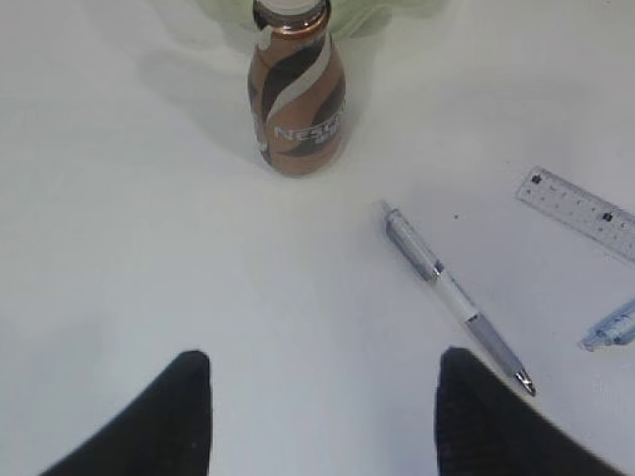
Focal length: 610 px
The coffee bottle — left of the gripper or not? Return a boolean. True
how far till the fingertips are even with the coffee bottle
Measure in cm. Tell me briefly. 22.1 cm or so.
